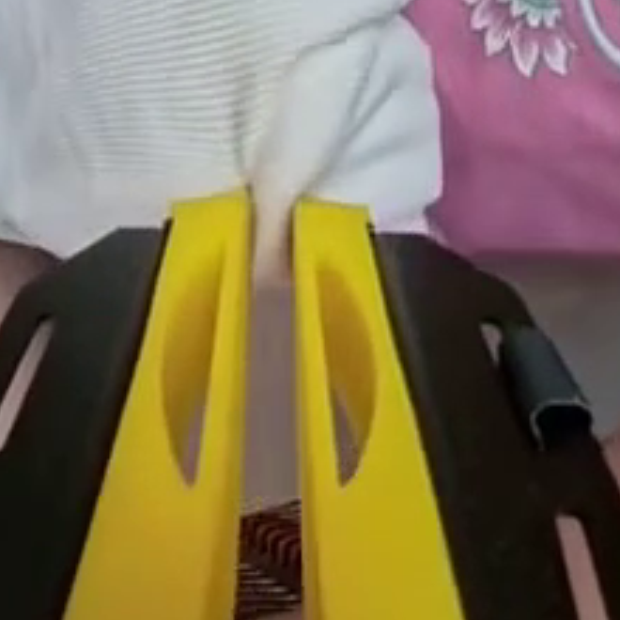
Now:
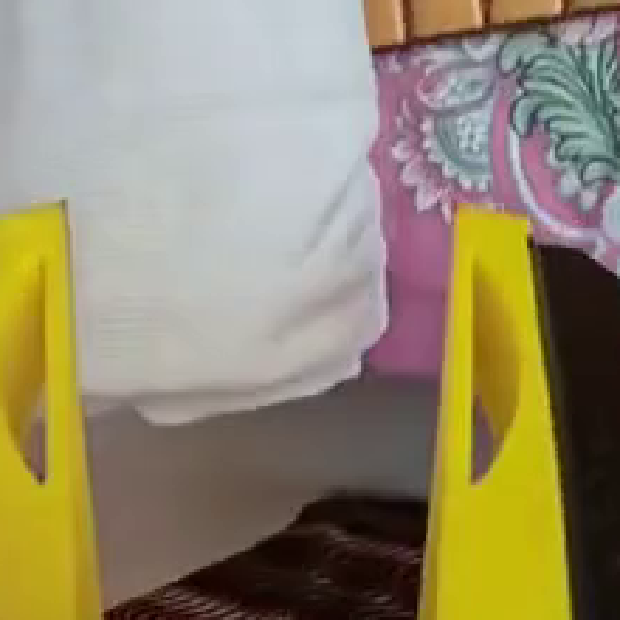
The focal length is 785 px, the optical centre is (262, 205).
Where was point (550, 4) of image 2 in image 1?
out of view
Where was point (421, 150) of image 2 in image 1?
out of view
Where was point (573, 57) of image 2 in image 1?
out of view
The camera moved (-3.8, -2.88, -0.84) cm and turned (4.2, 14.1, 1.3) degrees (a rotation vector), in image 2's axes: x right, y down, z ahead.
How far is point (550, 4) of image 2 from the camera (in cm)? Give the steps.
In image 1: out of view, so can't triangulate
Estimated depth ≈ 19.9 cm
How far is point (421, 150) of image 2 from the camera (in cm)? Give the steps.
In image 1: out of view, so can't triangulate
Estimated depth ≈ 22.9 cm
